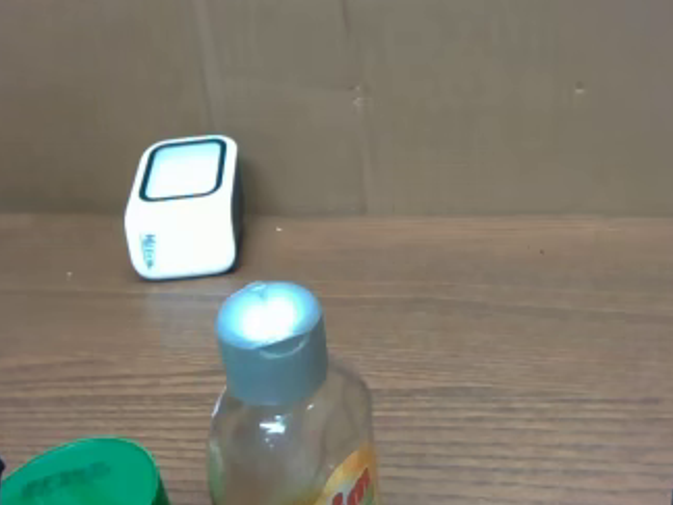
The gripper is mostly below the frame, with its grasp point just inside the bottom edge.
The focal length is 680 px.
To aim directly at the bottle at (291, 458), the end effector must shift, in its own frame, down.
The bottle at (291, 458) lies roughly 102 millimetres from the fingertips.
